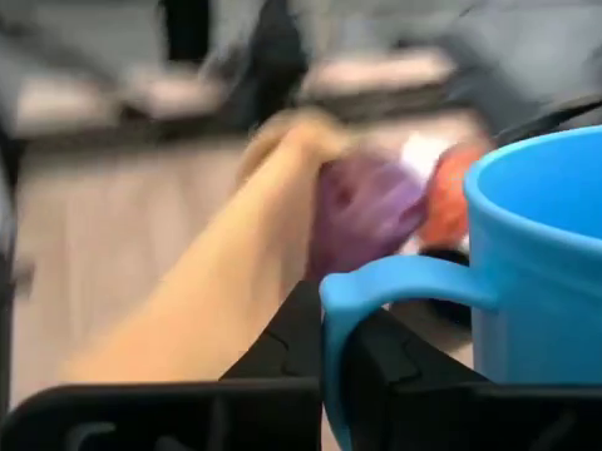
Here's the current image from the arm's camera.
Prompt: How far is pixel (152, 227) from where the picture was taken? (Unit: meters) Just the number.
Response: 0.491

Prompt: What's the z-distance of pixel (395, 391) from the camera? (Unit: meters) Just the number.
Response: 0.060

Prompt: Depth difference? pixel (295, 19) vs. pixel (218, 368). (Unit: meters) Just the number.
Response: 0.251

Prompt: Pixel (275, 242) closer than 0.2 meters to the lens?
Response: nope

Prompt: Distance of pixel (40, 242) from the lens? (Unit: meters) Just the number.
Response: 0.461

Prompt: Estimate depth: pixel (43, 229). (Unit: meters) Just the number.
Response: 0.472

